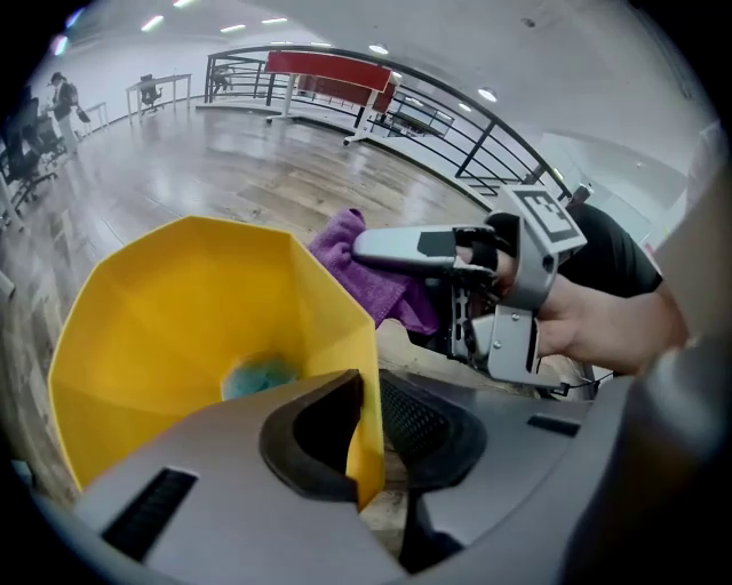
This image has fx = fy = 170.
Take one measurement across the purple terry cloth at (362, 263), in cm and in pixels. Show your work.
True size ~ 12.8 cm
Edges: (327, 223), (423, 333)
Size in pixels = sqrt((423 - 327)**2 + (333 - 223)**2) = 146 px
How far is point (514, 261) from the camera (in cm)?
9.9
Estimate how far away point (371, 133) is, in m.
1.751
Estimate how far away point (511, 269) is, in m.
0.098
